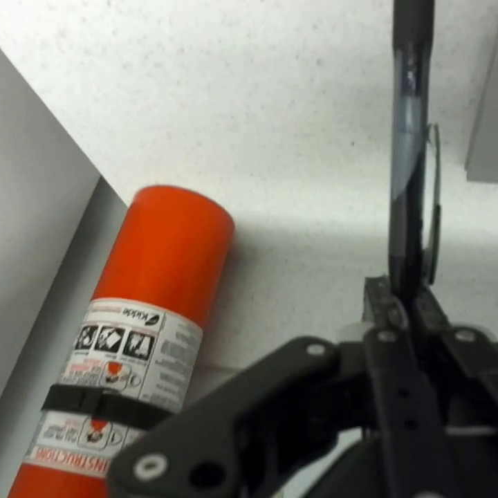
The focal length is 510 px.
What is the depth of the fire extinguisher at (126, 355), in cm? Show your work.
True size ≈ 7.7 cm
Edge pixels: (77, 334), (188, 382)
Apparent size = √((188 − 77)² + (382 − 334)²) = 121 px
Depth = focal length × true size ÷ apparent size = 510 × 7.7 ÷ 121 = 32.5 cm
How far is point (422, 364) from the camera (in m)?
0.136
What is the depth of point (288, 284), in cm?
42.7
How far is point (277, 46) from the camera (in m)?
0.247
